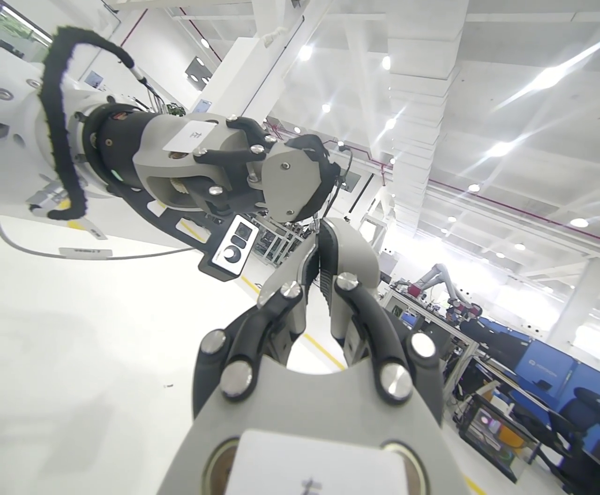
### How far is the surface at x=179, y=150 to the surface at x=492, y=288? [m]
about 8.2 m

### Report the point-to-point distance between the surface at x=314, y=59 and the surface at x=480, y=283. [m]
about 7.7 m

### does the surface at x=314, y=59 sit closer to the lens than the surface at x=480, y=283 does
yes

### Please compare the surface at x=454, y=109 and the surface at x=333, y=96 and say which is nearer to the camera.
the surface at x=454, y=109

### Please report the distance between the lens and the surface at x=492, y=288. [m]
about 6.2 m

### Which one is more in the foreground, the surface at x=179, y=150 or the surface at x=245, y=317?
the surface at x=245, y=317

